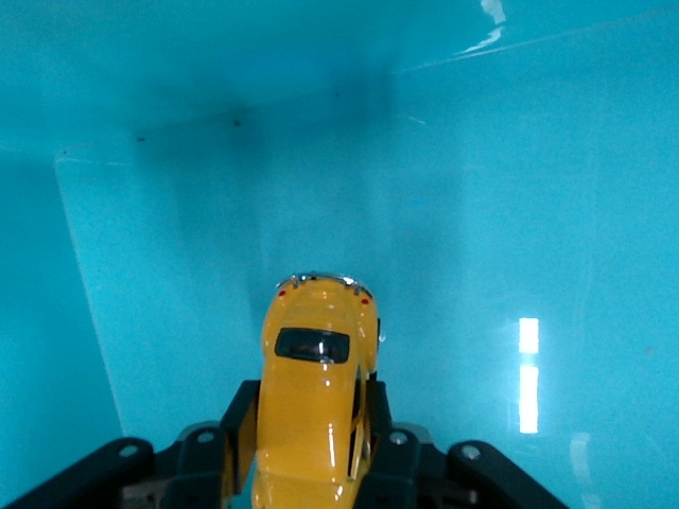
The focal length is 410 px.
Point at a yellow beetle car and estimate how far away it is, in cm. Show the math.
Location: (321, 323)
Edge pixels: (260, 389), (365, 395)
Size in the image = sqrt((365 - 260)**2 + (395 - 389)**2) = 105 px
Real size ~ 3.7 cm
Distance = focal length * real size / size in the image = 410 * 3.7 / 105 = 14.4 cm
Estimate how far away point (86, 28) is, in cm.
9.8
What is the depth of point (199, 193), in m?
0.190
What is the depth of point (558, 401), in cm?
17.4
